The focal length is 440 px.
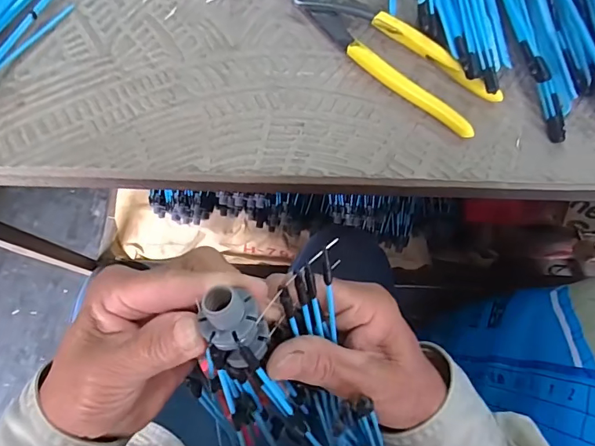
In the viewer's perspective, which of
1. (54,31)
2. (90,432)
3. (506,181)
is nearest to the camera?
(90,432)

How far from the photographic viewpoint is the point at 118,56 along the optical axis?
0.324m

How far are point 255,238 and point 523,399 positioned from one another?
0.526 meters

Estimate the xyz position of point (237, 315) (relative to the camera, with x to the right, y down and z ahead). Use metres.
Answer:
(-0.023, 0.036, 0.174)

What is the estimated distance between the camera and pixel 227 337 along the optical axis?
17.1 cm

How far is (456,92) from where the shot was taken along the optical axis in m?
0.317

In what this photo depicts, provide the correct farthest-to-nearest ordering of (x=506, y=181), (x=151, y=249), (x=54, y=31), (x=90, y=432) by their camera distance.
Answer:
(x=151, y=249) → (x=54, y=31) → (x=506, y=181) → (x=90, y=432)

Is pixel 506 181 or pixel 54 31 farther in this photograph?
pixel 54 31

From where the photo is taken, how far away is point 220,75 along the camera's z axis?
31.9 cm

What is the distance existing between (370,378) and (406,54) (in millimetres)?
234

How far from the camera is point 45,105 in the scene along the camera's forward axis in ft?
1.028

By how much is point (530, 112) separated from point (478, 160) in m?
0.055

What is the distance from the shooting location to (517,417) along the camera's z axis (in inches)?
10.84

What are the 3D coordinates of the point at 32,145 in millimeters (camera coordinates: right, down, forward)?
(-183, -53, 305)

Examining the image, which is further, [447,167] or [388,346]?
[447,167]

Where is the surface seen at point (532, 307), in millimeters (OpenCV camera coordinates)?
(346, 125, 656)

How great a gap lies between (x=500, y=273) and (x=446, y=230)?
8.98 inches

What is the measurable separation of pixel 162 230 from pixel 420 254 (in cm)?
53.4

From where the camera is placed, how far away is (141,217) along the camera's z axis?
0.906 metres

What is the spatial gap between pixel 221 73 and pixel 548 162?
23.7 cm

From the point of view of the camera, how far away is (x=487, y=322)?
31.12 inches

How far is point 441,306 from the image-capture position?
102.6 cm

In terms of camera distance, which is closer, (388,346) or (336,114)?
(388,346)
